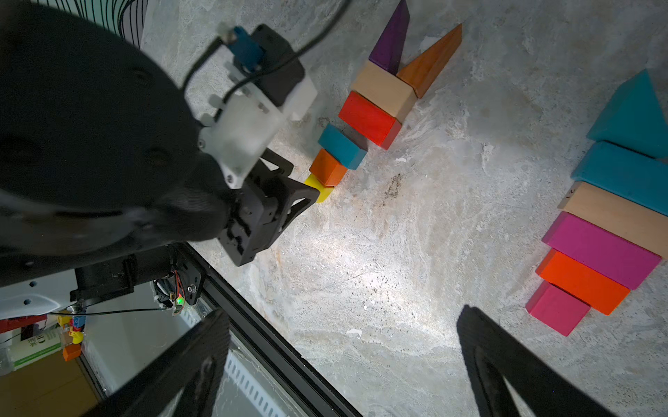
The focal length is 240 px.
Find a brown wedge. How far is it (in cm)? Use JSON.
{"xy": [432, 59], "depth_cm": 22.1}
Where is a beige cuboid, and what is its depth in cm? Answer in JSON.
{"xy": [385, 91], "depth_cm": 23.5}
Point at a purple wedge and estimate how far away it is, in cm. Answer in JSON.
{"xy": [392, 35], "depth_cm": 23.7}
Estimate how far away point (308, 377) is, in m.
0.31
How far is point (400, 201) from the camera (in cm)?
25.7
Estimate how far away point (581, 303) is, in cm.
18.9
